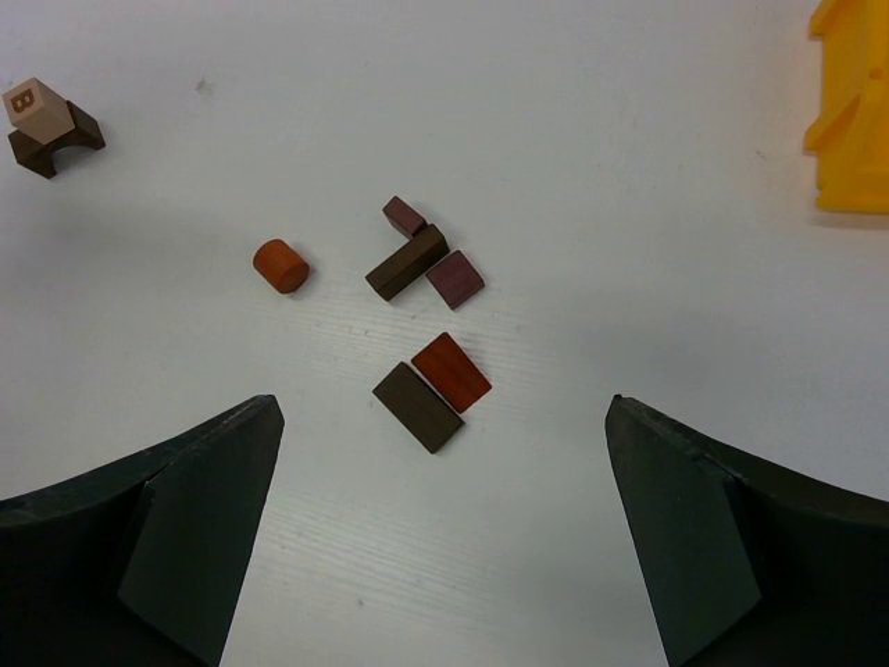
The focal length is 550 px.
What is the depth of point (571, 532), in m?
0.348
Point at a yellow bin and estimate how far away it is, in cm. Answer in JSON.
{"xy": [848, 139], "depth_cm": 31.8}
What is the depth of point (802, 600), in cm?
6.7
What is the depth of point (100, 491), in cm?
8.1
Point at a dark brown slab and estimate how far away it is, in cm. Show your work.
Pixel: (403, 392)
Endpoints: (386, 378), (448, 438)
Size in pixels = sqrt((448 - 386)^2 + (438 - 378)^2) = 86 px
Real size: about 5.8 cm
Depth = focal length * real size / size in pixels = 550 * 5.8 / 86 = 37.1 cm
